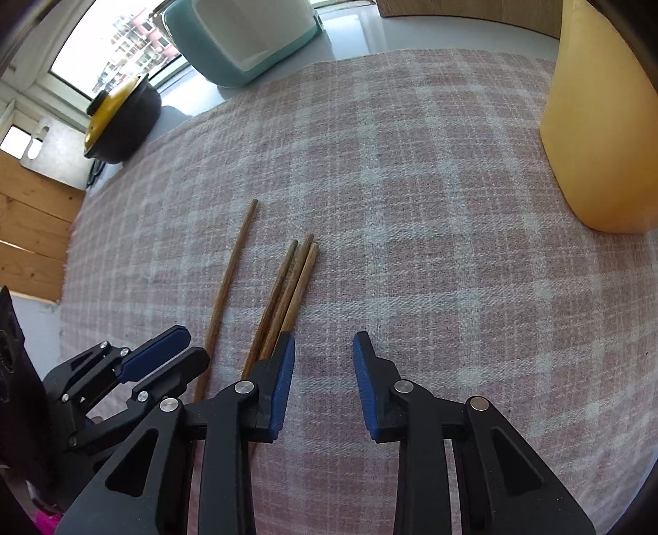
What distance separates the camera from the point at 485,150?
0.121 metres

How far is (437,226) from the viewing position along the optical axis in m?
0.124

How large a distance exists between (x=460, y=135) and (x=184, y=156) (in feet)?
0.825

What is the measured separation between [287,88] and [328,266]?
17.7cm

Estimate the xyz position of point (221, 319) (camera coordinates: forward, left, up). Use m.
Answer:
(0.157, 0.068, -0.030)

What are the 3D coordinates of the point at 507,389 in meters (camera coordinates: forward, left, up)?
(0.095, -0.094, -0.060)

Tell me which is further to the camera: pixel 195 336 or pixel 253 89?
pixel 253 89

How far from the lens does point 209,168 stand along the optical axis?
7.64 inches

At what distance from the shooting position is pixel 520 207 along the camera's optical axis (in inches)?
4.30

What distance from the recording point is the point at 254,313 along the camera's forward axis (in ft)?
0.490

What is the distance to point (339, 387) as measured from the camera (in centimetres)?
12.4

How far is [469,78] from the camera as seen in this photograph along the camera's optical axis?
13.3 cm

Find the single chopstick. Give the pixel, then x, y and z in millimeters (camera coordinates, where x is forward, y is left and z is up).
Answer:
(225,284), at (159, 65, -7)

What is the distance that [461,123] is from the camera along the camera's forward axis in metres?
0.129

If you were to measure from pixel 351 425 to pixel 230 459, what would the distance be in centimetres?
8.8

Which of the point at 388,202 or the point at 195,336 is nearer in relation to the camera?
the point at 388,202

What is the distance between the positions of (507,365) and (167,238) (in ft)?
0.864

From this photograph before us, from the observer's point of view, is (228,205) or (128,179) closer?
(228,205)
